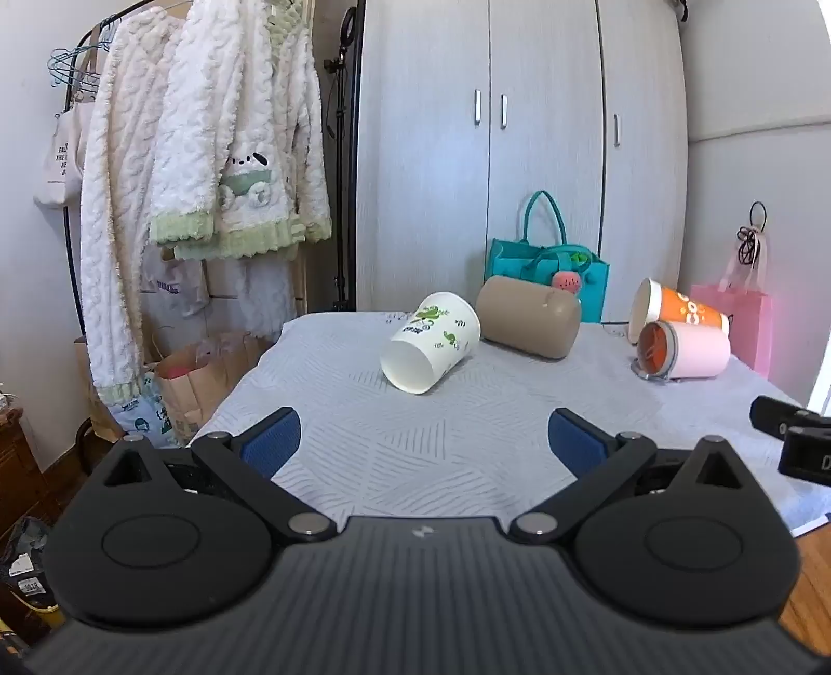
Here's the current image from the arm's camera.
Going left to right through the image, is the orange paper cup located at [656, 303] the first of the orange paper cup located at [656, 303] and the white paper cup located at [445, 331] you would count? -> no
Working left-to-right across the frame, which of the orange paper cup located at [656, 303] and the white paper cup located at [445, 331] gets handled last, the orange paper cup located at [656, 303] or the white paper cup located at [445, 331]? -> the orange paper cup
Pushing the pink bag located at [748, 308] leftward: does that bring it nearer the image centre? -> yes
